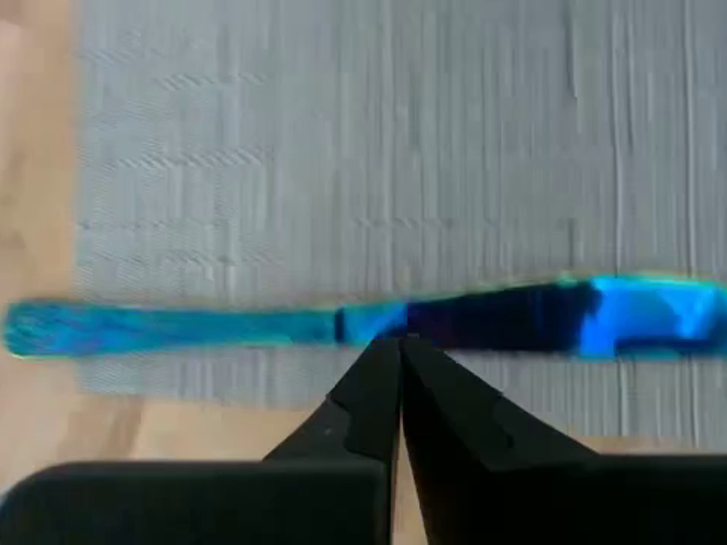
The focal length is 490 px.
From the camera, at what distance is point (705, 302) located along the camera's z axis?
11.2cm

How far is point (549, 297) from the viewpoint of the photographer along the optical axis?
11.9cm

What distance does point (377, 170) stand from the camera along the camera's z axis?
0.139 metres

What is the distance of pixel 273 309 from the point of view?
142 millimetres

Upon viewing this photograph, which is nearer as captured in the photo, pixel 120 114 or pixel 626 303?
pixel 626 303

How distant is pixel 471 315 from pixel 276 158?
0.239 feet

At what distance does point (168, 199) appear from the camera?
153mm

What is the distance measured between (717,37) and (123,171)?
0.171 metres

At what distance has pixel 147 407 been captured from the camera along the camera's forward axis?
15.2cm

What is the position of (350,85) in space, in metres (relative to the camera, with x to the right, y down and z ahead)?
(-0.004, -0.054, 0.141)

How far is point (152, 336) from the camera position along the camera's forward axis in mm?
151

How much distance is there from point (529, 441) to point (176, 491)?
4.4 cm

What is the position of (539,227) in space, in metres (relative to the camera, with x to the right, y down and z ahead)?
(0.046, -0.012, 0.128)

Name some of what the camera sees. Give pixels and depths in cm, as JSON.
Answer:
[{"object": "glossy iridescent blue knife", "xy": [403, 321], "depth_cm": 13.1}]

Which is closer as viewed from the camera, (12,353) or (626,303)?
(626,303)

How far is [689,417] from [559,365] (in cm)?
3.0

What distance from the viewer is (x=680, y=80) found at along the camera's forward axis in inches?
4.83
